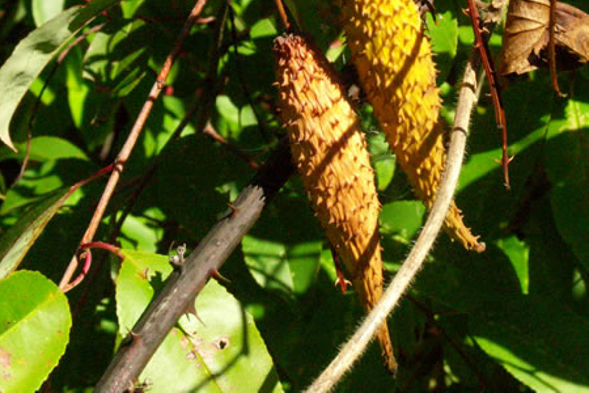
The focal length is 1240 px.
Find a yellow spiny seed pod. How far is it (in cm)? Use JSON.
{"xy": [334, 165], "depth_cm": 33.6}
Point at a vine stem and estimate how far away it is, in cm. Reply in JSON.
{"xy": [148, 110], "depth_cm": 38.4}
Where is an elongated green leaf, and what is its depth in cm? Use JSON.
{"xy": [39, 58], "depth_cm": 40.8}
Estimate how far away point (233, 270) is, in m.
0.42
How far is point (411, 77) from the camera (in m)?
0.34
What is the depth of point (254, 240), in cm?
40.4
